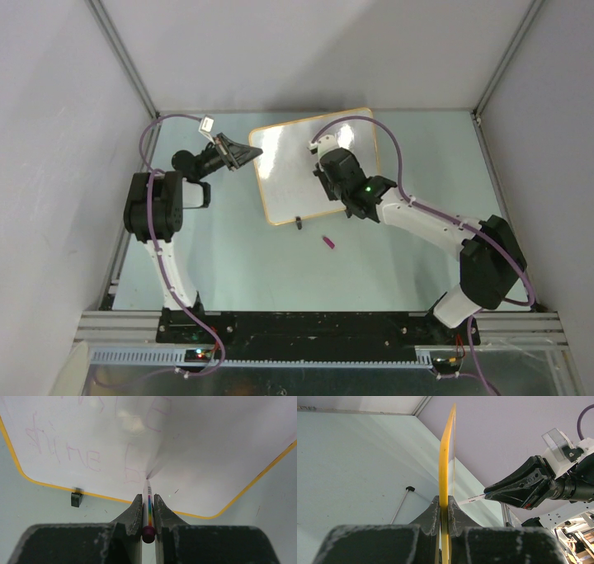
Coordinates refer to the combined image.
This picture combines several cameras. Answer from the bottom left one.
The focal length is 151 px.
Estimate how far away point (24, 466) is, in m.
0.221
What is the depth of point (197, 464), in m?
0.207
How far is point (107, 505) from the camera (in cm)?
28.4
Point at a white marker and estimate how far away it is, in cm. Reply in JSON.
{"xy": [148, 512], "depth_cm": 10.9}
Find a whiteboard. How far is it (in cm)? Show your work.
Location: (217, 448)
Edges: (13, 456), (277, 456)
Size in the image = 277 - 13 = 264 px
Physical size ≈ 35.7 cm
Distance from the camera = focal length * physical size / size in the image = 151 * 35.7 / 264 = 20.4 cm
